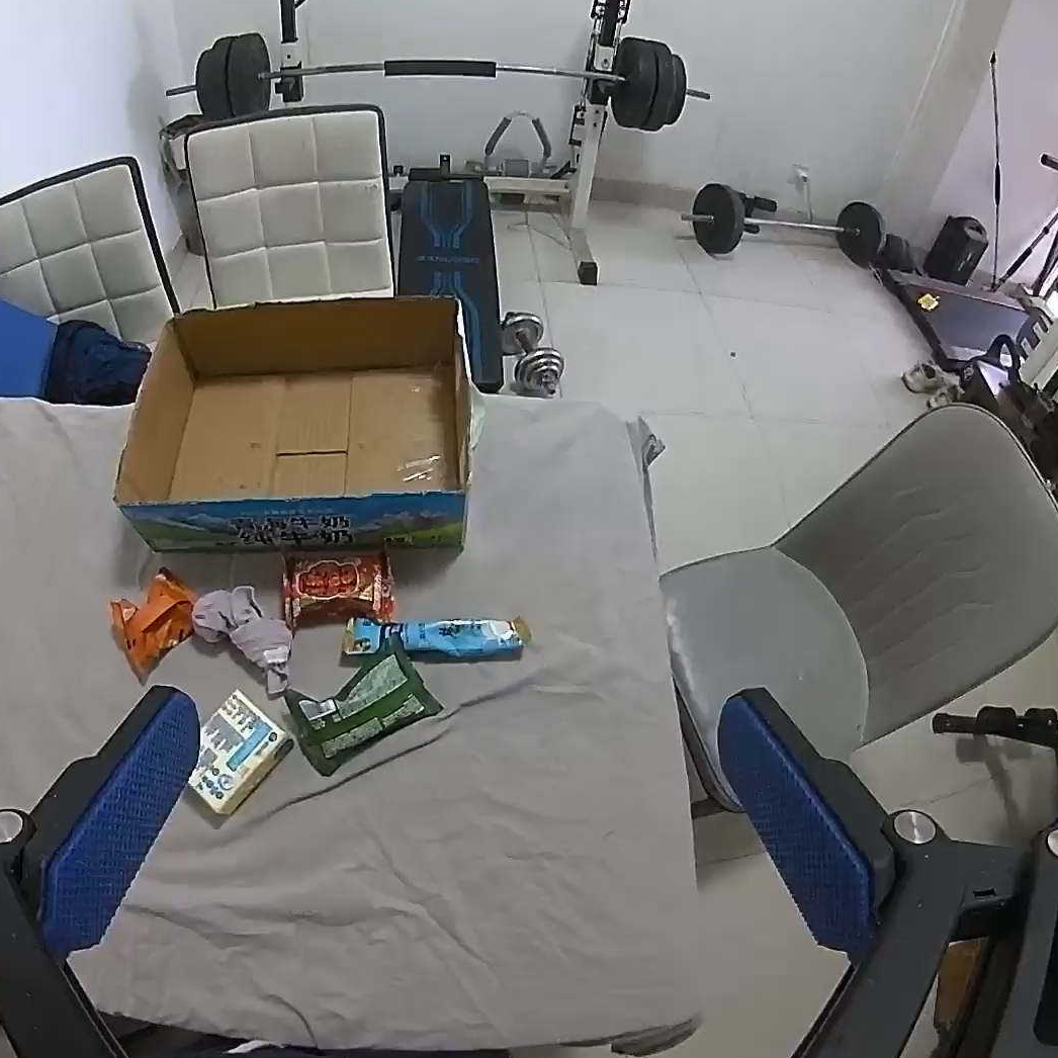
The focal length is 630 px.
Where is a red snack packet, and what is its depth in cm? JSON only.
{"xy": [320, 586], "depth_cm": 55.7}
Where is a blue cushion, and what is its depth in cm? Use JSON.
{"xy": [5, 344], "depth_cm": 89.6}
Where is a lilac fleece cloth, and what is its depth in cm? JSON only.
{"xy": [230, 613], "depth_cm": 52.1}
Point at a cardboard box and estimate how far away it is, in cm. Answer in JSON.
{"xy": [280, 422], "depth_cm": 67.4}
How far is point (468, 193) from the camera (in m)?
1.857
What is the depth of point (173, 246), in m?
1.934
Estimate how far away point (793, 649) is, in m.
0.856
